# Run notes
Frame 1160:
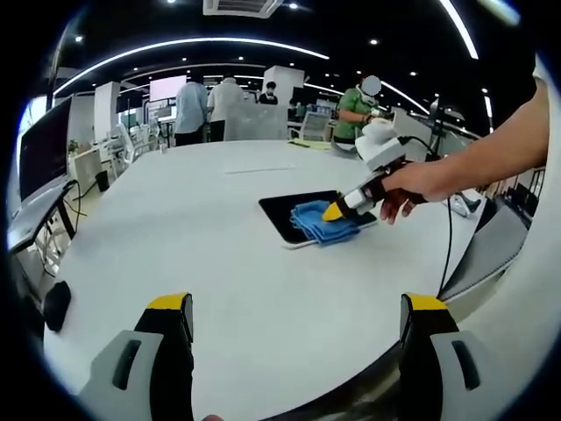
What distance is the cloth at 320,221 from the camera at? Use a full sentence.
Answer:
Relative to the camera, the cloth at 320,221 sits at a depth of 33.6cm.
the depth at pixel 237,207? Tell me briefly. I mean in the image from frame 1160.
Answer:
The distance between the lens and pixel 237,207 is 38.8cm.
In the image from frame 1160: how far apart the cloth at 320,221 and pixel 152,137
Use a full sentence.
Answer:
The segment joining the cloth at 320,221 and pixel 152,137 has a length of 541.7cm.
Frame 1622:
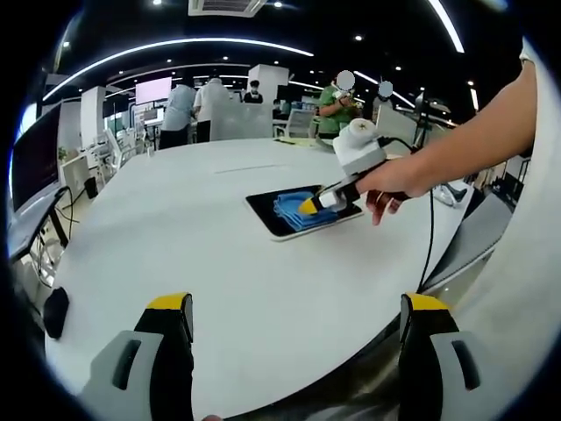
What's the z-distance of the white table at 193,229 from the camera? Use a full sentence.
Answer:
The white table at 193,229 appears at a camera distance of 31.1cm.
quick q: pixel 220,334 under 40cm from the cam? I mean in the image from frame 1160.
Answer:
Yes
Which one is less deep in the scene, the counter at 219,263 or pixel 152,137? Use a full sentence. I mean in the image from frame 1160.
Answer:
Out of the counter at 219,263 and pixel 152,137, closest to the camera is the counter at 219,263.
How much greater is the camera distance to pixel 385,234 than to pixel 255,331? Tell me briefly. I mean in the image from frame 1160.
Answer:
The range offset of pixel 385,234 beyond pixel 255,331 is 18.4cm.
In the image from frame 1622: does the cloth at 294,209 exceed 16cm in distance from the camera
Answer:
Yes
